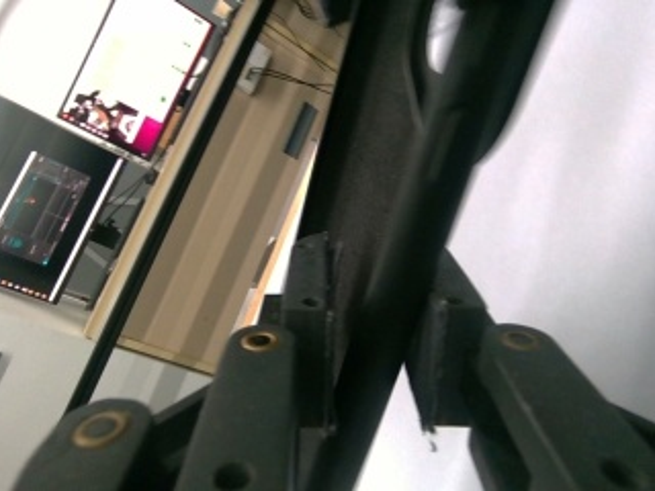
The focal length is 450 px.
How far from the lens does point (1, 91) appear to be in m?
1.692

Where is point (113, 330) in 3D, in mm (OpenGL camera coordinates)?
(-512, -203, -1050)

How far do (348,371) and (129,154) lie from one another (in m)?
1.877

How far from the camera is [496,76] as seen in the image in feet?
0.221

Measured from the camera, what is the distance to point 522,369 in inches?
2.46

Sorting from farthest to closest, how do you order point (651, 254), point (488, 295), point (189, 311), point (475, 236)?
point (189, 311), point (475, 236), point (488, 295), point (651, 254)

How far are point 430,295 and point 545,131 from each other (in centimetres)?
18.8

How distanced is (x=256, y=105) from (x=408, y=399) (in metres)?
1.467

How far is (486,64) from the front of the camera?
6.7 centimetres

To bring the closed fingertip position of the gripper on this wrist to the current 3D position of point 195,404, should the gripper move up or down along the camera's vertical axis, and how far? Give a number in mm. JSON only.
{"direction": "down", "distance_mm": 17}

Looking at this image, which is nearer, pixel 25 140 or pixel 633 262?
pixel 633 262

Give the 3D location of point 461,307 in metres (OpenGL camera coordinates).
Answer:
(0.022, -0.010, -0.073)

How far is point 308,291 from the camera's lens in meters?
0.083

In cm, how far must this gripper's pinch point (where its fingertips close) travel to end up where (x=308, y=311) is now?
3.9

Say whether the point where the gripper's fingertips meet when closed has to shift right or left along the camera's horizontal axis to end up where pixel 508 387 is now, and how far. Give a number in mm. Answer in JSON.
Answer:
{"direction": "right", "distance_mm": 16}

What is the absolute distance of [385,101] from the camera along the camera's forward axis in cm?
9.5

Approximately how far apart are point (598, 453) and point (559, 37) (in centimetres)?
26.4

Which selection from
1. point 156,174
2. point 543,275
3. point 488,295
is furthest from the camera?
point 156,174

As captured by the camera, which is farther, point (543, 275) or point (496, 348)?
point (543, 275)

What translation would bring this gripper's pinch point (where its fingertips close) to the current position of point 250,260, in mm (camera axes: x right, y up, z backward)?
(-278, -46, -1445)

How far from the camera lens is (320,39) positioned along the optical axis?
5.431 ft

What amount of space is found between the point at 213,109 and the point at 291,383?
3.781ft

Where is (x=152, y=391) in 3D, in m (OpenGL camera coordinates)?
(-0.550, -0.460, -1.383)

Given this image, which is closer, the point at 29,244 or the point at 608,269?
the point at 608,269

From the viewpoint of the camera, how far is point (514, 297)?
0.200m

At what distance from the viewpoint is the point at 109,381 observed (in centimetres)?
132.7

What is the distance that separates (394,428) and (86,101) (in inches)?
72.05
